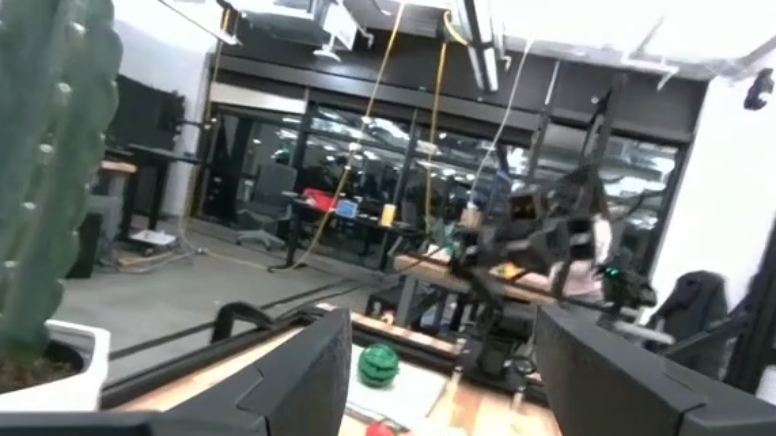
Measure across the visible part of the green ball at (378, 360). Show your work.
True size ≈ 6.1 cm
Opposite edges: (378, 344), (378, 387)
Size in pixels = 387 - 344 = 43 px
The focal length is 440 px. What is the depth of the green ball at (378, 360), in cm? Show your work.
Distance from the camera = focal length · true size / size in pixels = 440 · 6.1 / 43 = 62.4 cm
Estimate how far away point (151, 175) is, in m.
3.80
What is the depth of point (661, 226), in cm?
422.7
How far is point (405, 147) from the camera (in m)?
4.70
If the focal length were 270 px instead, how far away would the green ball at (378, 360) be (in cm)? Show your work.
Distance from the camera = focal length · true size / size in pixels = 270 · 6.1 / 43 = 38.3 cm
